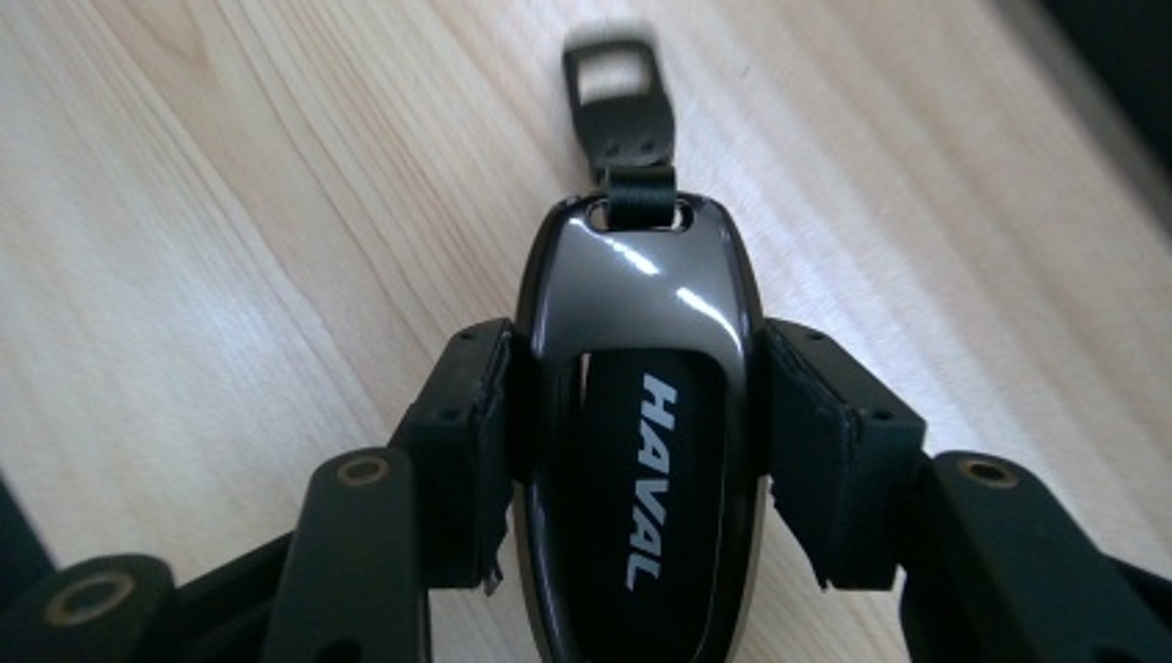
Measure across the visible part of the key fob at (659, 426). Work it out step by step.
True span ≈ 3.6 cm
Opposite edges: (518, 426), (755, 426)
Apparent span = 755 - 518 = 237 px
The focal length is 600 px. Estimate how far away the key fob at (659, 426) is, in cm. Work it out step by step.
Distance from the camera = focal length · true span / apparent span = 600 · 3.6 / 237 = 9.1 cm
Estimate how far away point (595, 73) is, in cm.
14.0
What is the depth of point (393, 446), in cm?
7.5
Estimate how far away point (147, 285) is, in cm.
14.7
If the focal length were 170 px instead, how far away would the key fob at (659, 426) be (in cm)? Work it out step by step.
Distance from the camera = focal length · true span / apparent span = 170 · 3.6 / 237 = 2.6 cm
